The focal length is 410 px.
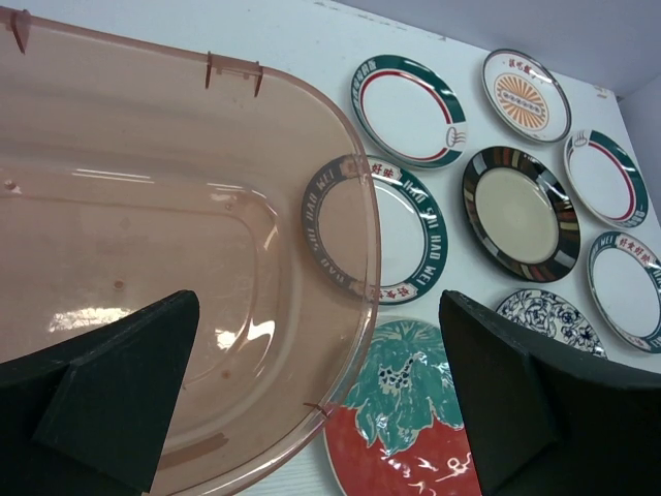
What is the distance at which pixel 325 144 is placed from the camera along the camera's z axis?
36.9 cm

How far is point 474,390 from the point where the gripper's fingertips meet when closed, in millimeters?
62

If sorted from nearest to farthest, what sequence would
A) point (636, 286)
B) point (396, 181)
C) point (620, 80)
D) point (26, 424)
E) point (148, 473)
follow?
1. point (26, 424)
2. point (148, 473)
3. point (396, 181)
4. point (636, 286)
5. point (620, 80)

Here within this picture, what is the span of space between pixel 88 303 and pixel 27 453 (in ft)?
1.163

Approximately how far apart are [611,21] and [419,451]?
2.588 ft

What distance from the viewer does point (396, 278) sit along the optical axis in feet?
1.643

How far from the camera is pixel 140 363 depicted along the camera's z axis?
0.106 m

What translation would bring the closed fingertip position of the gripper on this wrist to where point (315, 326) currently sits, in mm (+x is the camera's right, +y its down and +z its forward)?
(-14, 64, 298)

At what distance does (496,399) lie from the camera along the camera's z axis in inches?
3.92

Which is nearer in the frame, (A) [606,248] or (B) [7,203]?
(B) [7,203]

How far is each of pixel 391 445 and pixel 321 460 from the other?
0.077 metres

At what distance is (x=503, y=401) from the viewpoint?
9.6cm

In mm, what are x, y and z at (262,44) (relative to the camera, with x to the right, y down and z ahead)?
(-97, -288, 554)

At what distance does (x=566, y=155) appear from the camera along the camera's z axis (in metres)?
0.708

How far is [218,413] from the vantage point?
15.18 inches

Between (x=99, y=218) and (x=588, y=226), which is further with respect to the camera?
(x=588, y=226)

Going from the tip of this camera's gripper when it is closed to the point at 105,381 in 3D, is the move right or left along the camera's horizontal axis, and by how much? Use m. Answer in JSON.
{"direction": "left", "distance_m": 0.045}

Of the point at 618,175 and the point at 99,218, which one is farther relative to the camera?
the point at 618,175

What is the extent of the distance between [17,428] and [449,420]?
0.462 metres

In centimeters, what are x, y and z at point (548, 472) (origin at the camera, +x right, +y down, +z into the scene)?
(4.2, 4.3, 7.8)

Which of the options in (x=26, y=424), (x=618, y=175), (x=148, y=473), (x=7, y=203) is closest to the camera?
(x=26, y=424)

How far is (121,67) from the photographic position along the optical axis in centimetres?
32.0

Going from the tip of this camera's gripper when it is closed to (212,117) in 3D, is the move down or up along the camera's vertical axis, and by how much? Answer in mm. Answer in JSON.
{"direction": "up", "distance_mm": 145}

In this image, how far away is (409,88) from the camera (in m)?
0.626

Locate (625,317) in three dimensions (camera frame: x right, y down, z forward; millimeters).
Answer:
(458, 101, 625)

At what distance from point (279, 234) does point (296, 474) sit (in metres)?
0.252

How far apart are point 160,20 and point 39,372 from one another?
564 millimetres
